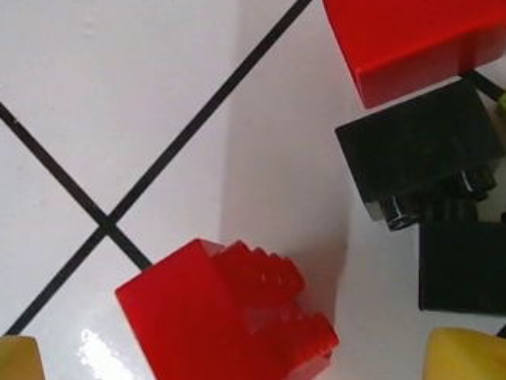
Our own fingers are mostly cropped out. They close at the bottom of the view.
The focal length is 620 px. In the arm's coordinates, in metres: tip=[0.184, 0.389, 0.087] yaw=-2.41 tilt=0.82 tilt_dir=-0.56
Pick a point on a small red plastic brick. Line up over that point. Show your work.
Small red plastic brick: pixel (224, 343)
Going straight down, the gripper lands at: (249, 362)
Offset right in the picture ≈ -0.004 m
Offset up in the picture ≈ 0.003 m
Picture right, in the arm's axes = (cos(yaw), sin(yaw)) = (cos(-2.41), sin(-2.41)) = (-0.744, -0.668)
Picture up, in the arm's axes = (-sin(yaw), cos(yaw)) = (0.668, -0.744)
Move = offset right × picture right + offset up × picture up = -0.004 × (-0.744, -0.668) + 0.003 × (0.668, -0.744) = (0.005, 0.000) m
New position = tip + move = (0.184, 0.389) + (0.005, 0.000) = (0.189, 0.389) m
Length of the move = √(0.005² + 0.000²) = 0.005 m
Lined up already (within 0.02 m)? 0.005 < 0.02, so yes
